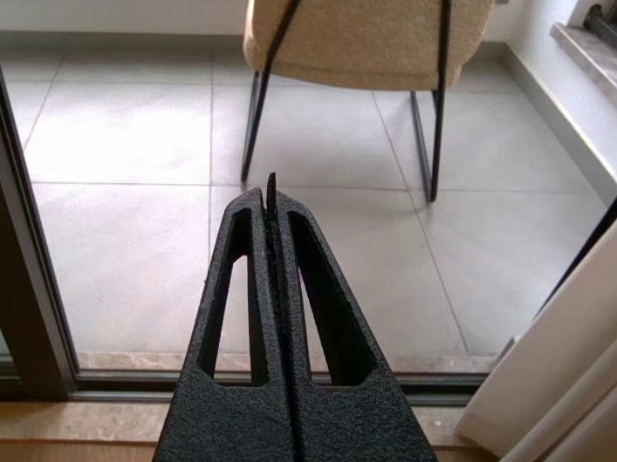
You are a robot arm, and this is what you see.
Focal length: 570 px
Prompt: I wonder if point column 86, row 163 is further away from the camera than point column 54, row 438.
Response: Yes.

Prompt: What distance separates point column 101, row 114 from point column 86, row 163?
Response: 1.0 feet.

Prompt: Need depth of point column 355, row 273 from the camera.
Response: 5.1 feet.

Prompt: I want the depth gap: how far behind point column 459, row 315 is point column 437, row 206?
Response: 1.0 feet.

